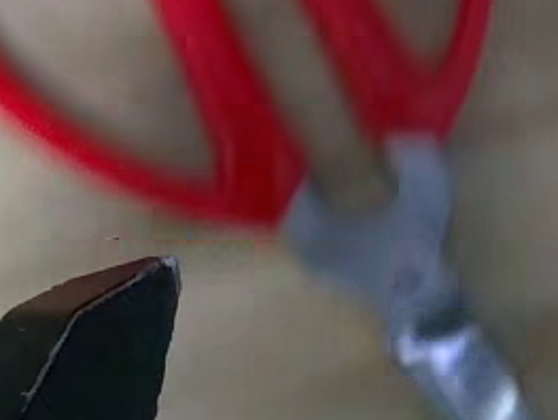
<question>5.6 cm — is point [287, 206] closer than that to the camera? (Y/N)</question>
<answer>N</answer>
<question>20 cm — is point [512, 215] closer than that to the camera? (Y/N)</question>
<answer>Y</answer>
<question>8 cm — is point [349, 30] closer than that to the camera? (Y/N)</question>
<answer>N</answer>
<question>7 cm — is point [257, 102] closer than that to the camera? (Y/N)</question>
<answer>N</answer>
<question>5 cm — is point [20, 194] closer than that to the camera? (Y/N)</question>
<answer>N</answer>
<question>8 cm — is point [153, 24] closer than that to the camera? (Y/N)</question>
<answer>N</answer>
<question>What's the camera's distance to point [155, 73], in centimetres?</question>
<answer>13.3 cm</answer>
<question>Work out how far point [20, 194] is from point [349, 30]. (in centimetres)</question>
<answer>5.6 cm</answer>
